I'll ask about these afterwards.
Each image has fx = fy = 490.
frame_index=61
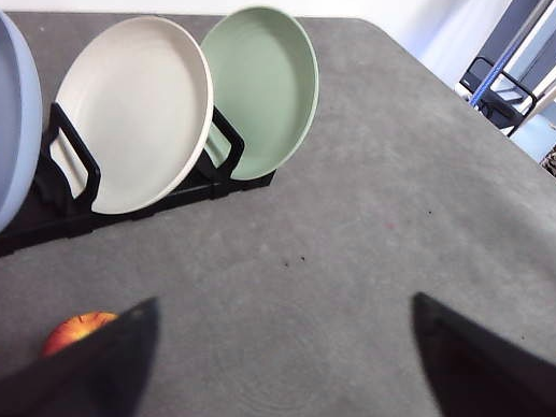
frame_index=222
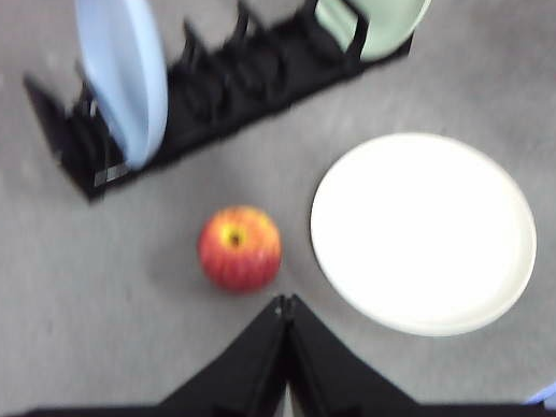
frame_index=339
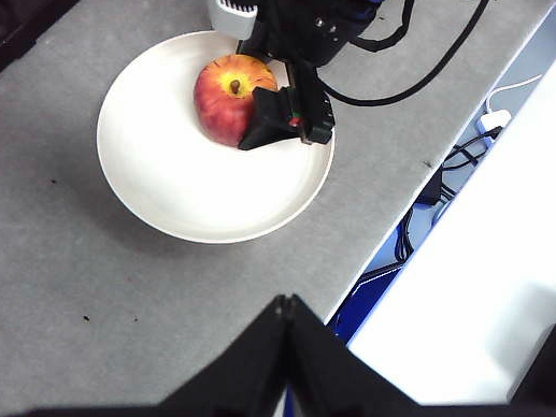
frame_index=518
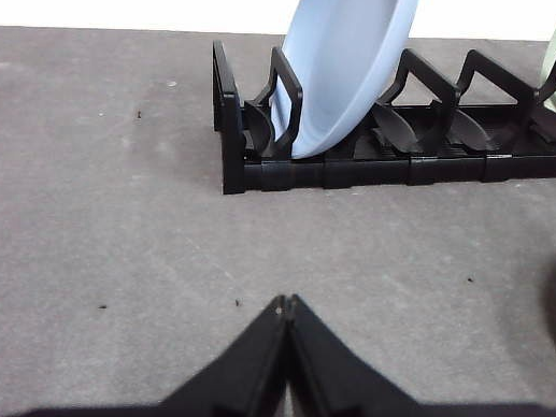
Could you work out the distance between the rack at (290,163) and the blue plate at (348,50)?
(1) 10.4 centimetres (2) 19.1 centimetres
1

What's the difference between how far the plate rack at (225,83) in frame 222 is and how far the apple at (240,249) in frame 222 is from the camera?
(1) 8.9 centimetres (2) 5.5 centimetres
1

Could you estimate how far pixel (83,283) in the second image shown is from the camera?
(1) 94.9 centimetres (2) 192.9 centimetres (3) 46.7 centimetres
3

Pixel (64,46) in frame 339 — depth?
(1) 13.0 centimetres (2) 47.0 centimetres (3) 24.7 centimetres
2

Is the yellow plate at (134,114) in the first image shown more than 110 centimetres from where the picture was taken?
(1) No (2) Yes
1

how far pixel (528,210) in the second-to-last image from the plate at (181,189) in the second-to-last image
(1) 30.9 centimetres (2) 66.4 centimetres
1

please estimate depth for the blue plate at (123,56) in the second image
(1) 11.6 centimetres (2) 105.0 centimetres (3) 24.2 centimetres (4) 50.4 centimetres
4

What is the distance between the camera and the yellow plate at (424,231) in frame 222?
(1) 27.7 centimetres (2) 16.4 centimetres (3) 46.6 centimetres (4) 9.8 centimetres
3

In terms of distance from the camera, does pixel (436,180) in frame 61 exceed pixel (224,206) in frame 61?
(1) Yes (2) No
1

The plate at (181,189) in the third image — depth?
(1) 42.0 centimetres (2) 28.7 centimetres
1

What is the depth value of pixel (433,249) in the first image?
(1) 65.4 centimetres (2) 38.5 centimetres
1

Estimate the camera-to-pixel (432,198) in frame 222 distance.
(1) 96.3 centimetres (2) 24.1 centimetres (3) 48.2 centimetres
3

